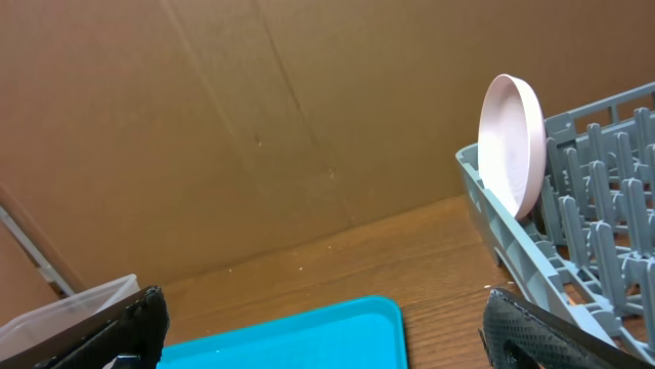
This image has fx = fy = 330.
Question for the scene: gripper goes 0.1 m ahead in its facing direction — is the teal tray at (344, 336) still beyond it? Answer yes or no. yes
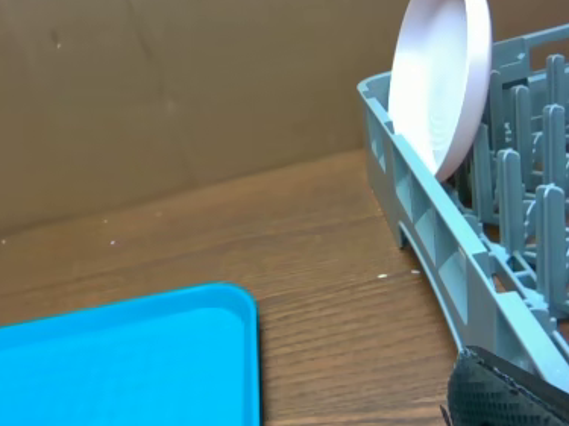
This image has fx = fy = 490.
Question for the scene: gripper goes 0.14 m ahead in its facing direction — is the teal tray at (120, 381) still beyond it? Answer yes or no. yes
